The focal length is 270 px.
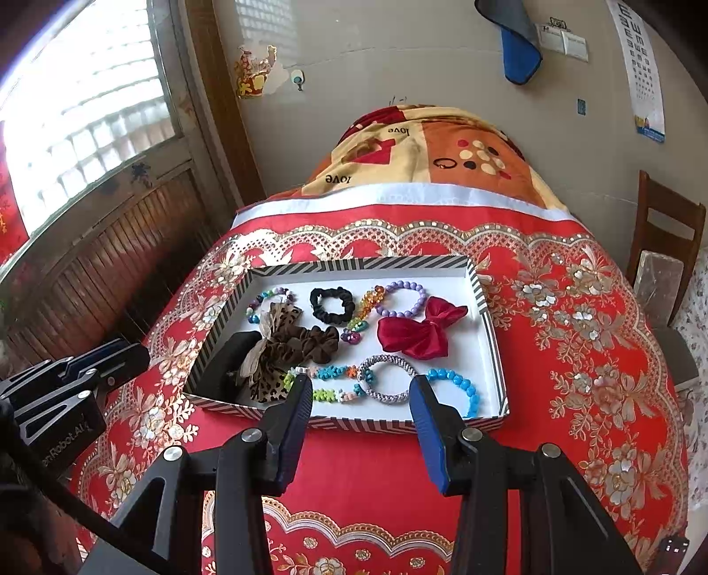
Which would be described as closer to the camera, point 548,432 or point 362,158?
point 548,432

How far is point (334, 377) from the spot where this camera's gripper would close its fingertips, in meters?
0.159

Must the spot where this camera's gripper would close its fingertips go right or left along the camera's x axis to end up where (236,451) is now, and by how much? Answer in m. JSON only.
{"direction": "left", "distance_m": 0.037}

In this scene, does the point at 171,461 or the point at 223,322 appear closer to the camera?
the point at 171,461

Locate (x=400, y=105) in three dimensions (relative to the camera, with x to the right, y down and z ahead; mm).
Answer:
(114, -543, 553)

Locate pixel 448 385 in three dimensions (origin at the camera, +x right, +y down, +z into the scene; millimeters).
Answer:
(91, 70, 253)

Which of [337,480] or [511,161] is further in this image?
[511,161]

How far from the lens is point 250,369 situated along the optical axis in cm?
26.7

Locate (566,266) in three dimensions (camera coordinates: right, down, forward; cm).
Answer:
(33.4, -7.5, 33.5)

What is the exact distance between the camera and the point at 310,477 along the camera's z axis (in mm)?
212

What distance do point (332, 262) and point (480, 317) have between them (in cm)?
21.1

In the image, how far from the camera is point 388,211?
1.435 ft

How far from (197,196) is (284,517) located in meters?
0.773

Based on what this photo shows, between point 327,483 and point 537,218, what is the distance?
505 mm

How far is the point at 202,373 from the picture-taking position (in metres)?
0.288

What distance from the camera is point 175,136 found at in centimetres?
48.6

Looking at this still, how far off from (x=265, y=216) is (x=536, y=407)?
0.557 m

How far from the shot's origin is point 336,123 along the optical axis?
0.637 m

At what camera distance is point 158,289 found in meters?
0.541

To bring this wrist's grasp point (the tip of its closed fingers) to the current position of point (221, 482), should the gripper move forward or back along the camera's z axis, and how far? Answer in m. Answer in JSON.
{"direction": "back", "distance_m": 0.074}

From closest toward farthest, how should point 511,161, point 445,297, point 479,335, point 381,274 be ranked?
point 479,335 < point 445,297 < point 381,274 < point 511,161

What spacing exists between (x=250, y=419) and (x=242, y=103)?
2.897 ft

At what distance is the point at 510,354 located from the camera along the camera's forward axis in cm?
26.7

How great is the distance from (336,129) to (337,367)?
69.2cm

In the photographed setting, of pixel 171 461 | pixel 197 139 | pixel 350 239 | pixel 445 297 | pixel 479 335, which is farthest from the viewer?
pixel 197 139

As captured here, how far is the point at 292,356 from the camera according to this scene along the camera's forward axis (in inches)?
11.52

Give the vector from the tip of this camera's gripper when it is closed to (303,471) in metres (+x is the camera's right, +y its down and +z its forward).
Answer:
(-0.049, 0.107, 0.087)
